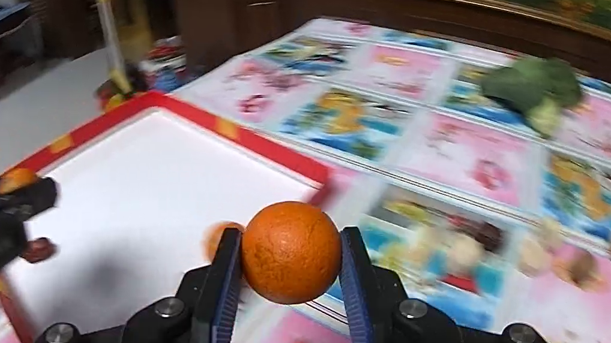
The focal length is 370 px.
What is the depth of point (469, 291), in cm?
21.8
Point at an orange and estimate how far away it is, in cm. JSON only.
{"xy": [290, 242], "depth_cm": 10.2}
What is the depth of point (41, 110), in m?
2.338
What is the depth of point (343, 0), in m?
1.334
